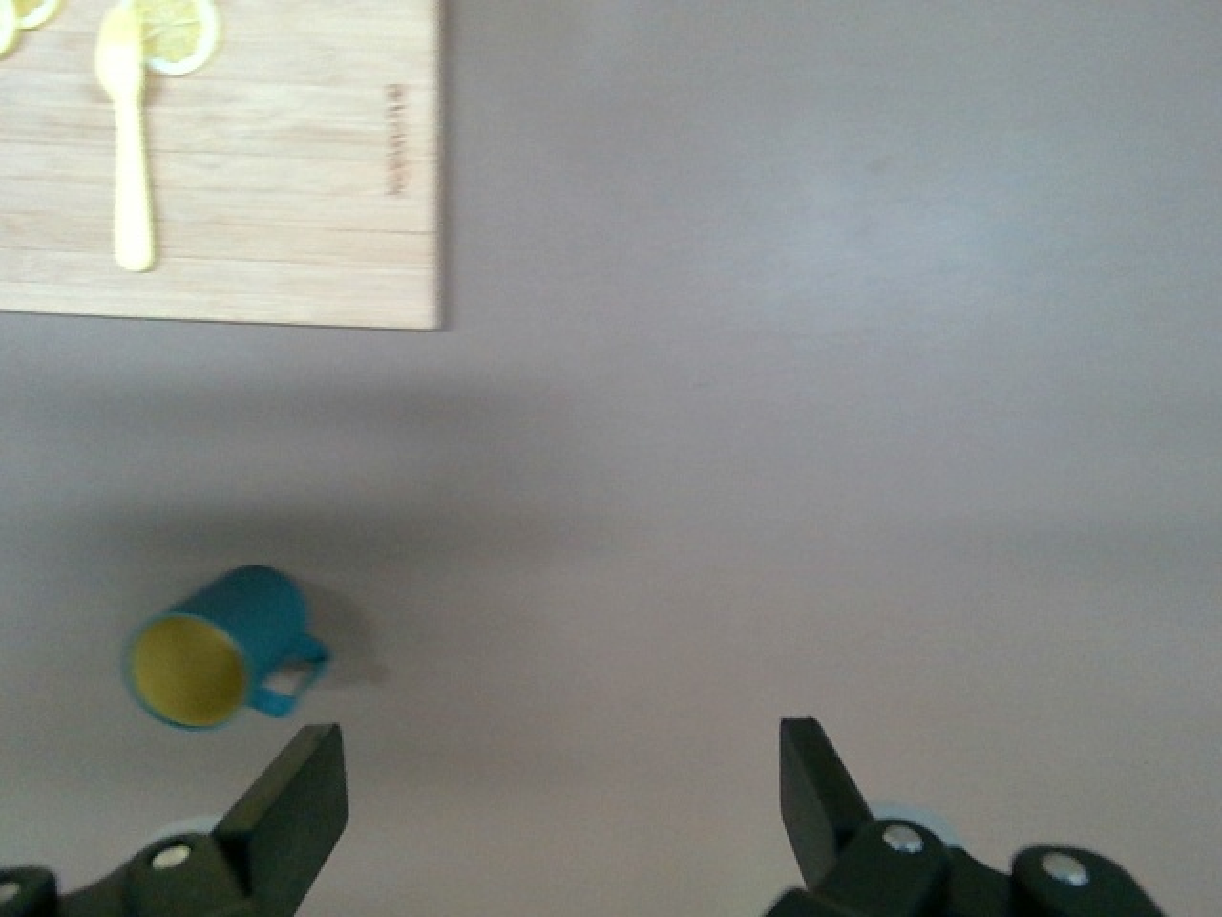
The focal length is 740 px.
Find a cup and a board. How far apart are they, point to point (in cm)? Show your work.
Cup: at (201, 660), depth ≈ 49.4 cm
Board: at (294, 151), depth ≈ 47.2 cm
Offset in the image plane ≈ 34.1 cm
Depth offset = 49.4 - 47.2 = 2.2 cm
Straight-line distance = √(offset in the image plane² + depth offset²) = √(34.1² + 2.2²) = 34.2 cm
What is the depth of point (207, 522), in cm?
54.7
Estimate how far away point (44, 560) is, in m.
0.557
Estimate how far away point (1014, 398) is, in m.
0.511
